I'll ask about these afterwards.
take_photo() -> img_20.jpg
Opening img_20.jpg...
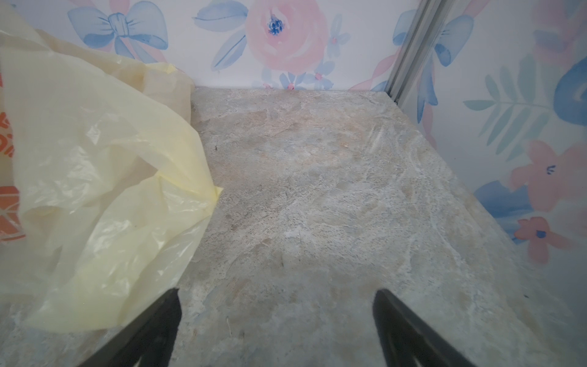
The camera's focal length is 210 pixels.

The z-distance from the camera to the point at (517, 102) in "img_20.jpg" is 0.247 meters.
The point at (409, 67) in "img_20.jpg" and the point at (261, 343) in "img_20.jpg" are 0.485 meters apart.
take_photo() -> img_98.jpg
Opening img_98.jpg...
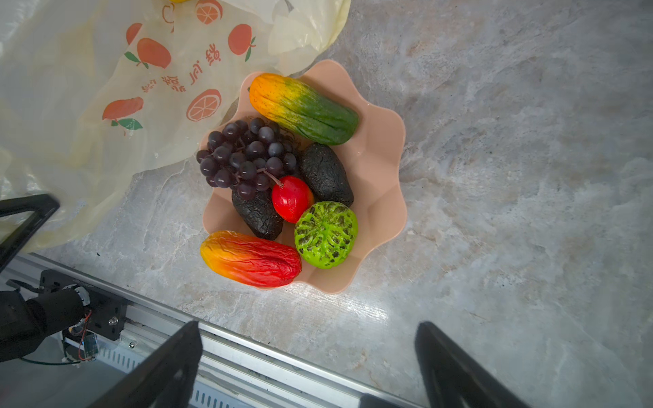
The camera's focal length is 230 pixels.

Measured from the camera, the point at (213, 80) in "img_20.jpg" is 0.405 meters away.
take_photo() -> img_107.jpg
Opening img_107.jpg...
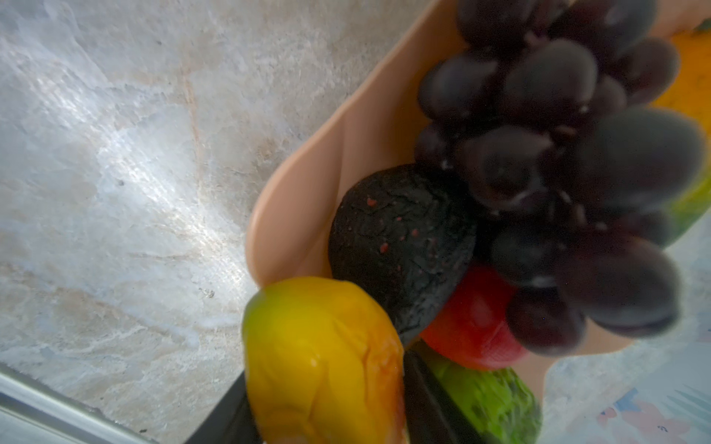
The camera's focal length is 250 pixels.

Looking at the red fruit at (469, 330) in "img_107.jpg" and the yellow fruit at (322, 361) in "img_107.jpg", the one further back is the red fruit.
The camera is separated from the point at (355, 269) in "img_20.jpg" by 0.182 meters.
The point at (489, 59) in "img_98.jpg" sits 0.281 meters from the camera.
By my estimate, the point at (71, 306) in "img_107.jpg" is 0.126 meters from the camera.
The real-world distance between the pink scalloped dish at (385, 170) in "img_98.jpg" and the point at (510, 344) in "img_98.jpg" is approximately 0.253 meters.
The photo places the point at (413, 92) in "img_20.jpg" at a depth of 0.413 meters.
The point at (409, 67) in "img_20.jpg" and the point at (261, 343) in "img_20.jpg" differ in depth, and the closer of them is the point at (261, 343) in "img_20.jpg".
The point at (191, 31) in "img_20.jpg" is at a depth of 0.351 meters.
